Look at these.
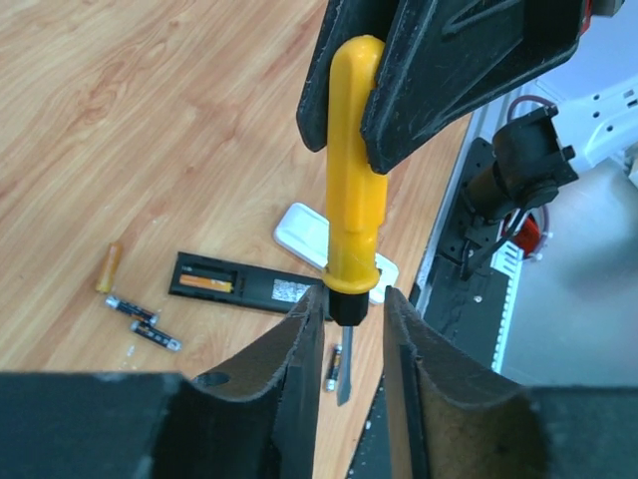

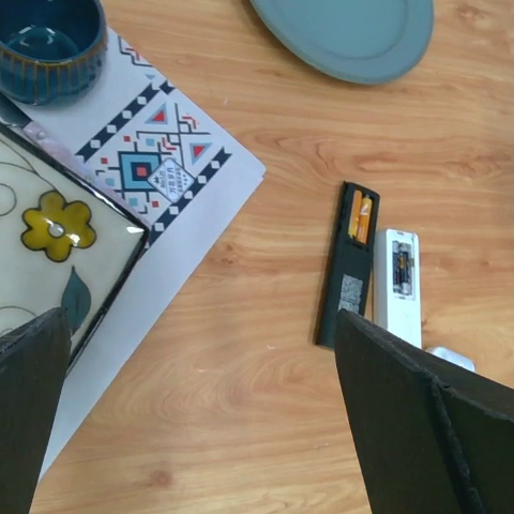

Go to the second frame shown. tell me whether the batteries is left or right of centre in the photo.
right
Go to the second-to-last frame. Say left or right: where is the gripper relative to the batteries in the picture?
right
